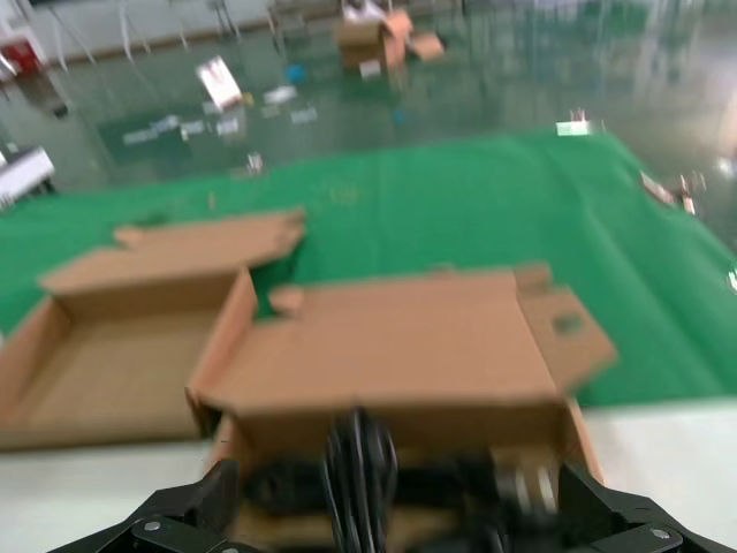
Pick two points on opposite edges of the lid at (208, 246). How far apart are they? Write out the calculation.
Real size ~ 33.2 cm
Edge pixels: (62, 267), (303, 234)
Apparent size = sqrt((303 - 62)**2 + (267 - 234)**2) = 243 px
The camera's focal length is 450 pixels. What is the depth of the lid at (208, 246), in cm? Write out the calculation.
Depth = focal length * real size / apparent size = 450 * 33.2 / 243 = 61.5 cm
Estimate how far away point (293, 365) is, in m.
0.392
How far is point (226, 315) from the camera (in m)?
0.436
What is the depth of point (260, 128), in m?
3.473
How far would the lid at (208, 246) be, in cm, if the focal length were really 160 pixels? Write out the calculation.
Depth = focal length * real size / apparent size = 160 * 33.2 / 243 = 21.9 cm
